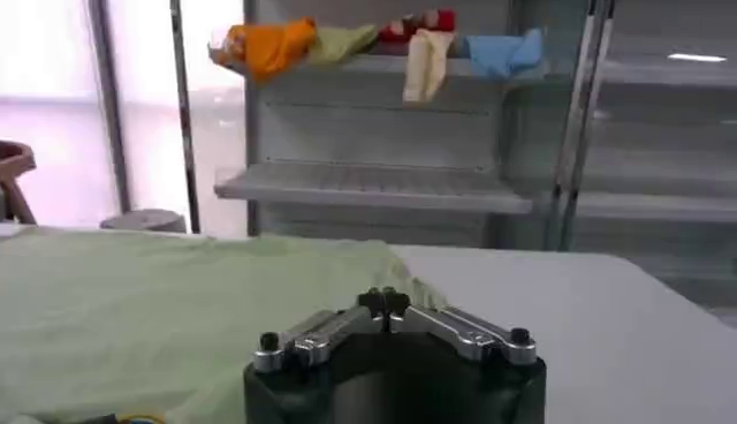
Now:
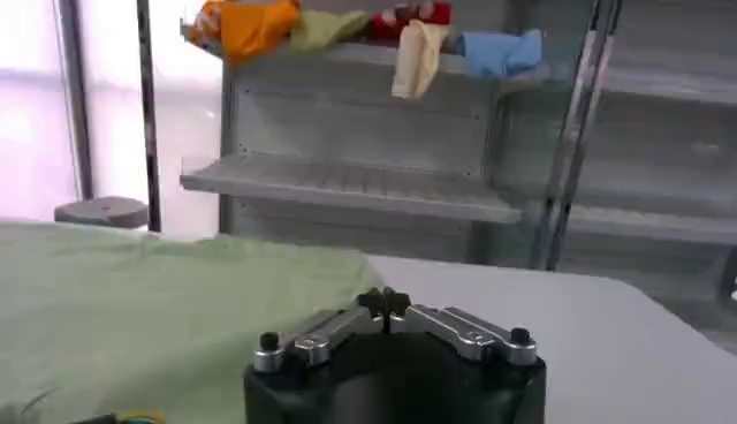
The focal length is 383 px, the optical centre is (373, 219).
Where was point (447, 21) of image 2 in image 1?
[452, 27]
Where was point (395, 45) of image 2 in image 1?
[404, 54]
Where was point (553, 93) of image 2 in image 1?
[555, 87]
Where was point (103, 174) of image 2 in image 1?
[139, 188]
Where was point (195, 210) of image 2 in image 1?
[226, 216]
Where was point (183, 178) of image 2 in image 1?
[216, 187]
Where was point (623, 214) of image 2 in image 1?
[632, 199]
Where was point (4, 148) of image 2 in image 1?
[49, 170]
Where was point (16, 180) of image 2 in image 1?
[61, 198]
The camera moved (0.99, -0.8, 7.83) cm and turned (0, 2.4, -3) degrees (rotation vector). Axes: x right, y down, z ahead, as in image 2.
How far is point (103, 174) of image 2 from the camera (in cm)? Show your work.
In image 1: (139, 188)
Lens distortion: small
With the camera's turn undone = (139, 188) rotated by (0, -2.4, 3) degrees = (118, 174)
Parallax in x = 118 - 103 = 15 px
Pixels from centre = 118 - 373 = -255 px
Depth = (focal length · move right - pixels from centre · move ahead) / parallax = (383 · 0.99 - (-255) · 7.83) / 15 = (379.17 - (-1996.65)) / 15 = 2375.82 / 15 = 158.4 cm
